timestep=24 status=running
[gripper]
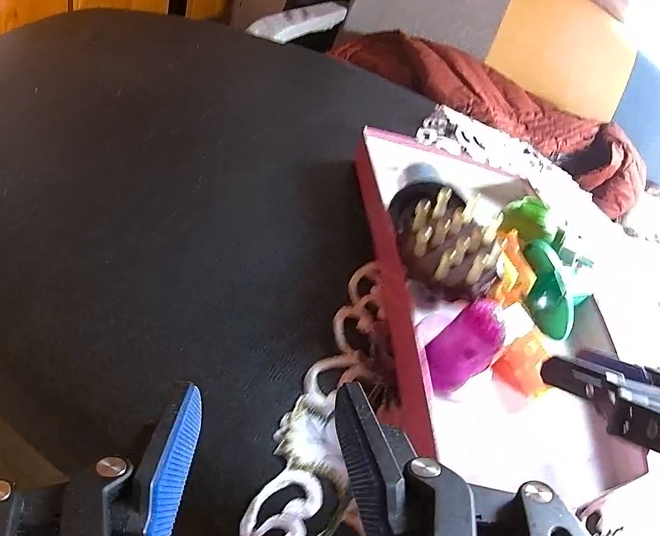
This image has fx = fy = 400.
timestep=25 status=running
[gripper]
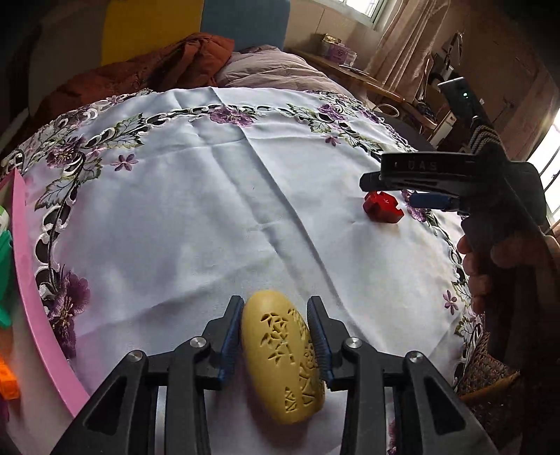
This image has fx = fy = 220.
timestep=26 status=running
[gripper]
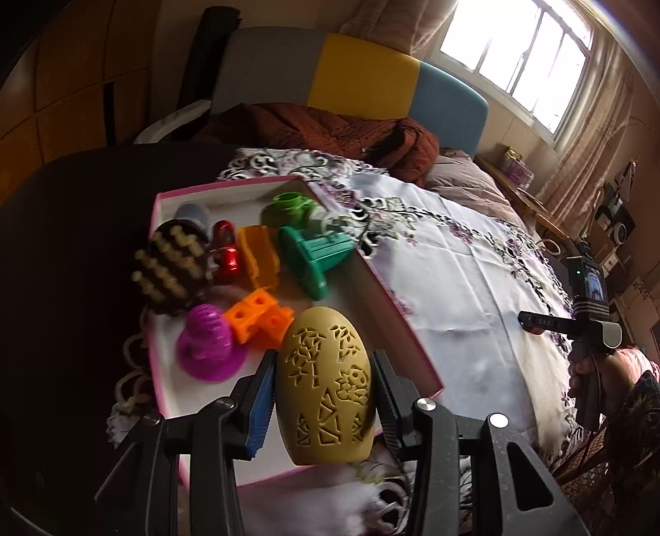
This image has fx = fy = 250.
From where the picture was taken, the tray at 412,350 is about 19cm away.
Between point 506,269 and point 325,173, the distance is 38cm.
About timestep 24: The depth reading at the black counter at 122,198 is 23cm.
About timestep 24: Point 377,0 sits 86cm from the camera.
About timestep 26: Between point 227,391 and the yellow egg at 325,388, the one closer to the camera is the yellow egg at 325,388.
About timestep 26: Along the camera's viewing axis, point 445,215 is 43cm out.
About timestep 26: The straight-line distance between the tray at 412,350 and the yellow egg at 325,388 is 13cm.
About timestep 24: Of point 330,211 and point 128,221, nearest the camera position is point 128,221.
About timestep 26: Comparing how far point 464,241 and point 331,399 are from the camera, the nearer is point 331,399.
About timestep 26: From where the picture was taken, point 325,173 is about 39cm away.
